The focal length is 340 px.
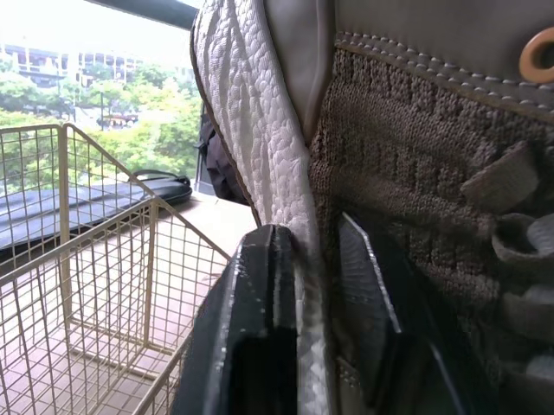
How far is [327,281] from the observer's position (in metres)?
0.089

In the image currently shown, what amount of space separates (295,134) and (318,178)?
0.014 meters

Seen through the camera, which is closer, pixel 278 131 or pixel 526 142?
pixel 526 142

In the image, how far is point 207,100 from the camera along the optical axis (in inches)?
5.71

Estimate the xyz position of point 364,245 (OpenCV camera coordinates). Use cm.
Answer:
(1.9, 1.0, 7.5)

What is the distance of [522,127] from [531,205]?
1.8 cm

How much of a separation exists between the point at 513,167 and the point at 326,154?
0.150 ft

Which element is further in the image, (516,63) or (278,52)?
(278,52)

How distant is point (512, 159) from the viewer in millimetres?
75

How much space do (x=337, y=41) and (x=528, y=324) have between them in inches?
3.39

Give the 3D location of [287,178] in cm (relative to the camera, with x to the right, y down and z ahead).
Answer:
(0.3, -0.7, 10.1)

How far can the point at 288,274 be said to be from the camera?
0.072 m

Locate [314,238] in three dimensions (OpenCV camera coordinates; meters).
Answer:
(0.010, 0.010, 0.092)

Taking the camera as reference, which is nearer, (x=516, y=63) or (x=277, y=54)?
(x=516, y=63)

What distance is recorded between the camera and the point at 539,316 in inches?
2.92

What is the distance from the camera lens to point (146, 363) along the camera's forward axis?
0.314 meters

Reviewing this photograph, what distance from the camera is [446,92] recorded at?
8.3cm

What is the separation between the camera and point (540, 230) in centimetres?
7.4

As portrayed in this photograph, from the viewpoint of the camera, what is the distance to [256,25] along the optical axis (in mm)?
109

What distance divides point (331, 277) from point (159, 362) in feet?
0.962

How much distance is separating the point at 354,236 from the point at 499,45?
5.3 centimetres
